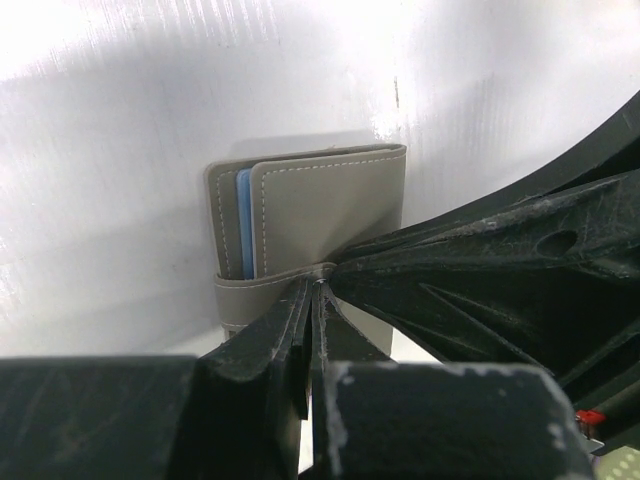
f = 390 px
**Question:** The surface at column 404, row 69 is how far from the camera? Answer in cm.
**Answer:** 16.0 centimeters

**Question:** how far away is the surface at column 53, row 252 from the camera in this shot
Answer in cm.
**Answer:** 12.2 centimeters

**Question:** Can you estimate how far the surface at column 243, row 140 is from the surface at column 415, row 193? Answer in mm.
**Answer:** 88 millimeters

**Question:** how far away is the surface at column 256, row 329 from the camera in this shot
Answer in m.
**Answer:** 0.094 meters

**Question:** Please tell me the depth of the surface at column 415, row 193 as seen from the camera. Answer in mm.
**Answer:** 186 millimeters

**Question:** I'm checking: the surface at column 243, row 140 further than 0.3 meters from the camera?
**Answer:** No

